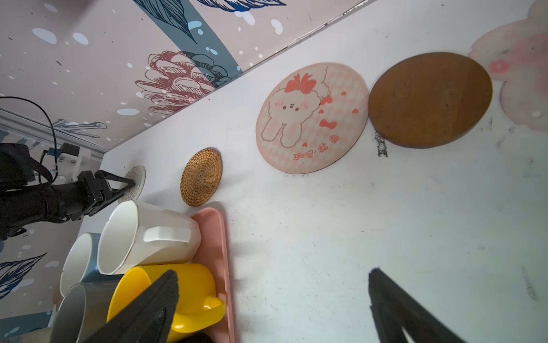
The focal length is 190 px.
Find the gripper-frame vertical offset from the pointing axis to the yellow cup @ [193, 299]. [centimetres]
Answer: The up/down move of the end effector in its own frame that lines it up with the yellow cup @ [193, 299] is 14.3 cm down.
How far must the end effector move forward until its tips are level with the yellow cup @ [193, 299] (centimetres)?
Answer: The forward offset of the yellow cup @ [193, 299] from the gripper's fingertips along the approach axis is 7.7 cm.
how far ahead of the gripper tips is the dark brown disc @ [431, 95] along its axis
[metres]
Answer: To be level with the dark brown disc @ [431, 95], the gripper must still advance 0.159 m.
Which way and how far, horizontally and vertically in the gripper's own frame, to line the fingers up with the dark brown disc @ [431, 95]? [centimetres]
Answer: To line the gripper up with the dark brown disc @ [431, 95] in its own frame, it should move 17.6 cm to the right and 5.9 cm up.
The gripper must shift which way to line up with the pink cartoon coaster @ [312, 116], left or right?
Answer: Horizontally, the pink cartoon coaster @ [312, 116] is offset from the gripper to the right.
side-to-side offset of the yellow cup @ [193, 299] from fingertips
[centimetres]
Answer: For the fingers to line up with the yellow cup @ [193, 299], the hand should shift 9.3 cm to the left.
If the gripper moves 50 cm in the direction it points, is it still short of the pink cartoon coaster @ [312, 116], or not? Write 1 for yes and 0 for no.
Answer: 0
